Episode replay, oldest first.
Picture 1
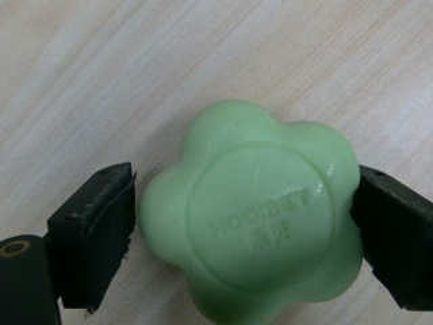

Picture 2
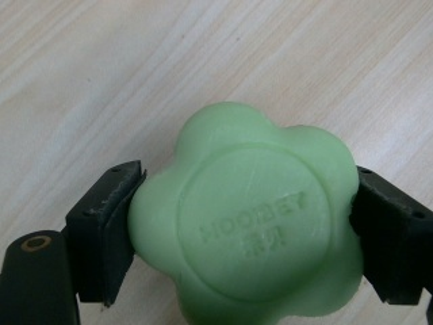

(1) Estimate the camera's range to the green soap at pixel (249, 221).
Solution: 72 mm
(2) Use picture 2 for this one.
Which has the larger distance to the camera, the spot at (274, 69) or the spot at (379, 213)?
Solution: the spot at (274, 69)
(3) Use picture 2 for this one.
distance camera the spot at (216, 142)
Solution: 72 mm
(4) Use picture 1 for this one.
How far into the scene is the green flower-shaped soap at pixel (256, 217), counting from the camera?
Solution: 76 mm
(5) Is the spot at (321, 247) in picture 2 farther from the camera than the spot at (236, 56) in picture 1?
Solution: no
